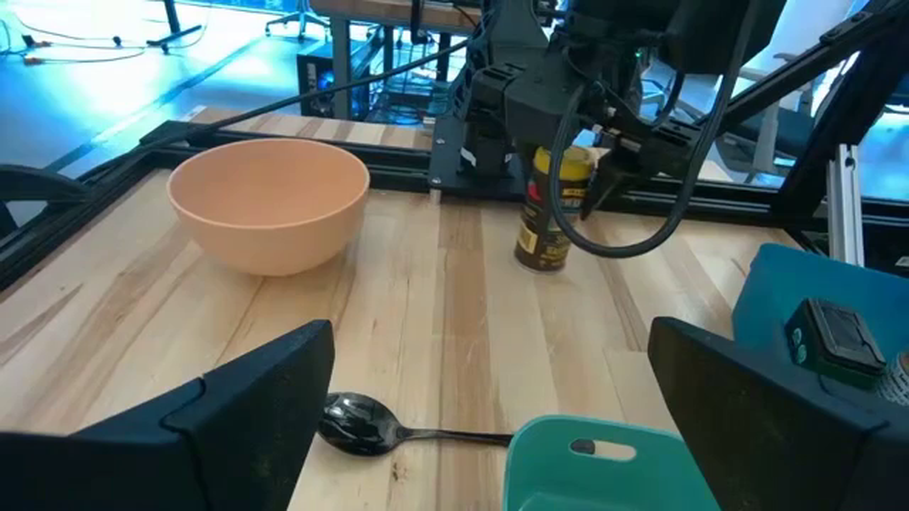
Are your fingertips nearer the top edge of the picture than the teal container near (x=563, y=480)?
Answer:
yes
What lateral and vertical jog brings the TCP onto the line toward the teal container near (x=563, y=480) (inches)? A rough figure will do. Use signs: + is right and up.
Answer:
2, -5
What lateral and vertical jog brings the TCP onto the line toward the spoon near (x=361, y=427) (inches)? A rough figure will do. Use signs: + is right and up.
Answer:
-3, -5
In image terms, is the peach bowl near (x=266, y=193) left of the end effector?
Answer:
yes
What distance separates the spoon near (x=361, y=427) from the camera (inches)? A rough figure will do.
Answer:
10
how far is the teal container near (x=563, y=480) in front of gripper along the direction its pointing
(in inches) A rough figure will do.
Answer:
4
